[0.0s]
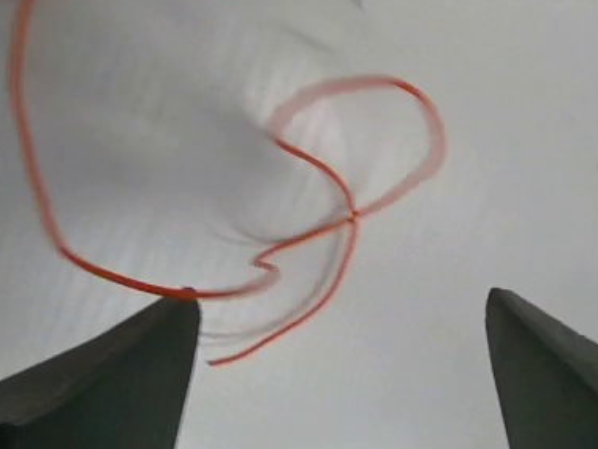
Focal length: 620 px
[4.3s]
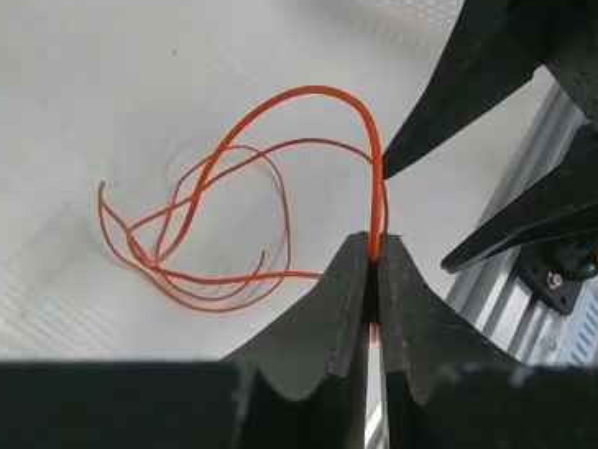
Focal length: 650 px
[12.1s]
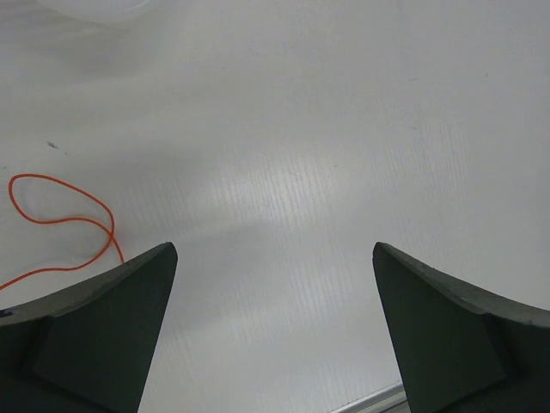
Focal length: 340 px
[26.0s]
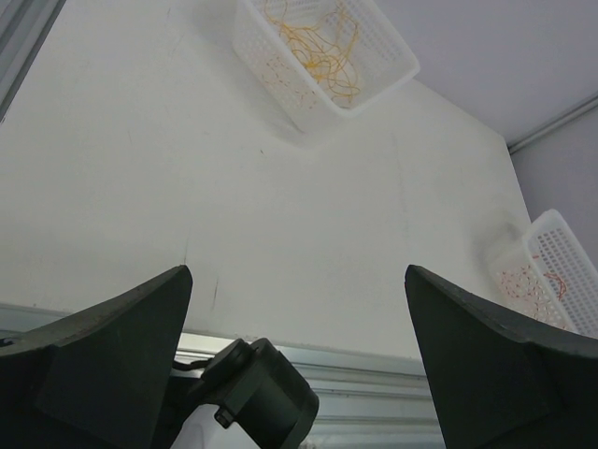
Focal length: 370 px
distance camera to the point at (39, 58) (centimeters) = 41.9
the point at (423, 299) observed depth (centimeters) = 13.1
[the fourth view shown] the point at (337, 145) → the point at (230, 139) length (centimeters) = 20.6
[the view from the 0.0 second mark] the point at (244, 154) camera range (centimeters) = 18.9
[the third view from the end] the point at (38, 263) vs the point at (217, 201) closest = point at (38, 263)
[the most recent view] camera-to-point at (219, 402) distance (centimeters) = 25.1
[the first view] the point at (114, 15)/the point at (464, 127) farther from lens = point at (464, 127)
